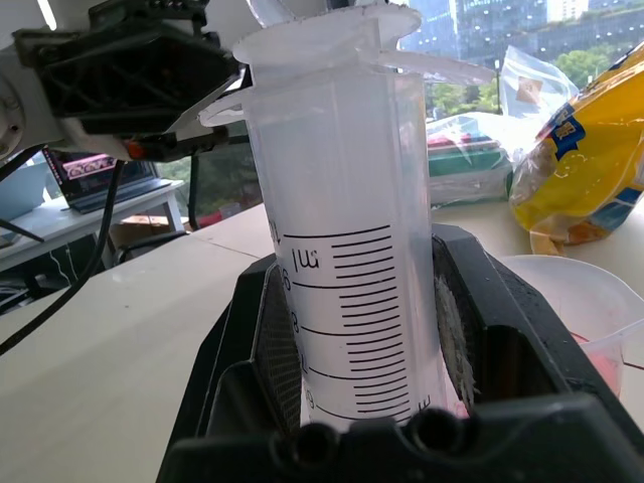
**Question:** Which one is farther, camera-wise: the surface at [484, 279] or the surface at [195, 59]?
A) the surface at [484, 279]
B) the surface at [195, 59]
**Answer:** B

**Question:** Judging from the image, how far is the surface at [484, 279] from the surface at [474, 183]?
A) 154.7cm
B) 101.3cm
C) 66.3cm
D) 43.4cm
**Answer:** D

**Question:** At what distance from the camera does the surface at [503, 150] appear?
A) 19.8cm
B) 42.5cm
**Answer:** B

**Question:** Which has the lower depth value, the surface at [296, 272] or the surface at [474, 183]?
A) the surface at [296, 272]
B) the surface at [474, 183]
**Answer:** A

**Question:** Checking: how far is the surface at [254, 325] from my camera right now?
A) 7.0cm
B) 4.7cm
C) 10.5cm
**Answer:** A

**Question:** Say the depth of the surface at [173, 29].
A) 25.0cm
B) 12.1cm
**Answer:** B

